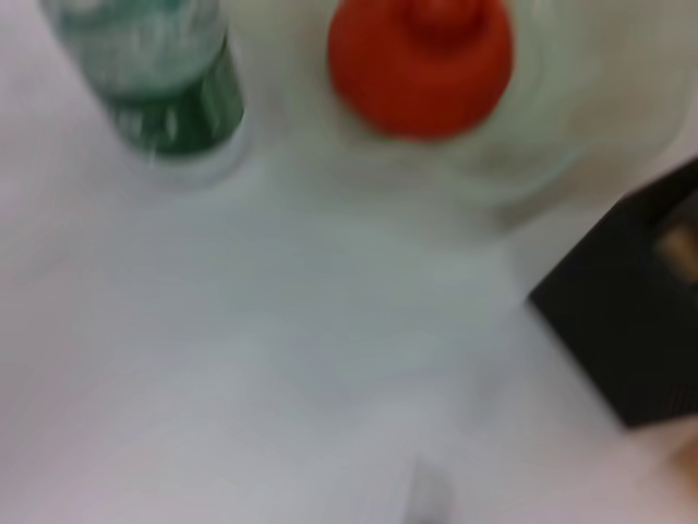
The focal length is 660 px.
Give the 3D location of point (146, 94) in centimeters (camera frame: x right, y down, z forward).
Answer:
(-7.2, -5.8, 22.9)

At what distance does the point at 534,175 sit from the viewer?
0.314 metres

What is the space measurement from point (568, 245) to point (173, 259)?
17.7 centimetres

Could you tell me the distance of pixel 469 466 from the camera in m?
0.266

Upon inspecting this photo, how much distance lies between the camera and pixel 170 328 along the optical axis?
0.282 meters

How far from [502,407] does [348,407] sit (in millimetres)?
64

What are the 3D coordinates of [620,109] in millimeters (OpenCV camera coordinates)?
(128, -75, 325)

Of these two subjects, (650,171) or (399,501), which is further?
(650,171)

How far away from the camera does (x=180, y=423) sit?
26.8cm

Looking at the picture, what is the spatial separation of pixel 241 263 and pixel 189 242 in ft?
0.084

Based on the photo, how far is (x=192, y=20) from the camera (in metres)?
0.214

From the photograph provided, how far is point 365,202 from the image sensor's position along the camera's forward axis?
0.306 metres

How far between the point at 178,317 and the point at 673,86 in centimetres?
26.5

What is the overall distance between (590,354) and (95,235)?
21.9 centimetres

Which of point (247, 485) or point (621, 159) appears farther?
point (621, 159)

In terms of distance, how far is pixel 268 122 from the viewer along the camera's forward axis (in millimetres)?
319

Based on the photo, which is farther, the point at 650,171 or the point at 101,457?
the point at 650,171

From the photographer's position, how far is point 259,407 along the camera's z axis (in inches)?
10.67

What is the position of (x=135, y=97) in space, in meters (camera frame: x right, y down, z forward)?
(-0.076, -0.057, 0.230)

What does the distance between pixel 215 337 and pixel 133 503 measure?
0.231 feet

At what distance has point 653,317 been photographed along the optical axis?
22.2cm
